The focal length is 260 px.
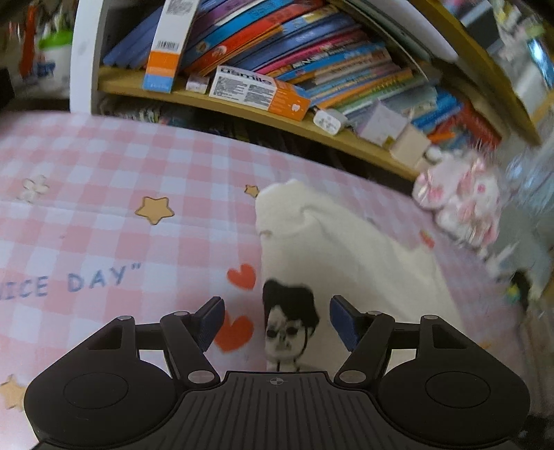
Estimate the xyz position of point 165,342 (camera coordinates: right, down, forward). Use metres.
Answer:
(-0.037, 0.034, 0.075)

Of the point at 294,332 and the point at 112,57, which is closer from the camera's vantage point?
the point at 294,332

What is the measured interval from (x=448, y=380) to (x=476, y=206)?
47.8cm

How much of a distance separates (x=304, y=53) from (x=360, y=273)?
1.076 ft

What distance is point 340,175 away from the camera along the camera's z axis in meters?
0.386

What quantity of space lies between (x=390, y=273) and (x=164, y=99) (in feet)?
1.156

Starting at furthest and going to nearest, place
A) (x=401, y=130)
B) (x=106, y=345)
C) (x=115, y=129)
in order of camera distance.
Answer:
(x=401, y=130) → (x=115, y=129) → (x=106, y=345)

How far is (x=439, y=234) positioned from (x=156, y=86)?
0.519 metres

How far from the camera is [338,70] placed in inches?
13.67

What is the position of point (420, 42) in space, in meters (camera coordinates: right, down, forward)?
(0.202, -0.280, 0.244)

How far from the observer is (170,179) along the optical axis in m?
0.244

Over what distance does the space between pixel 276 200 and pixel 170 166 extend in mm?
129

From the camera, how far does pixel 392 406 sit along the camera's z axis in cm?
4.6

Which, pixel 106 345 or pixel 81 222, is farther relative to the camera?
pixel 81 222

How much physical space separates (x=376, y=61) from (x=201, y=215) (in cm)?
37.9

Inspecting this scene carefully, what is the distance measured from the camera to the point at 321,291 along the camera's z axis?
18.8 centimetres

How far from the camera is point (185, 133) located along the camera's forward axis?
1.003 feet

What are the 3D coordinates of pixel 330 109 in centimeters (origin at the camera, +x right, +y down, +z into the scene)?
(8.8, -21.5, 38.6)

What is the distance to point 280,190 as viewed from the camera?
222mm

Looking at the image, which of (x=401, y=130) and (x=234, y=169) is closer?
(x=234, y=169)

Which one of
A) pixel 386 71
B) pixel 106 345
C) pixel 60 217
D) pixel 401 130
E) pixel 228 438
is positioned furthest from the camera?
pixel 401 130

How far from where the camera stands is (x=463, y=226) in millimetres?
401

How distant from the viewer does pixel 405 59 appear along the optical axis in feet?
1.040
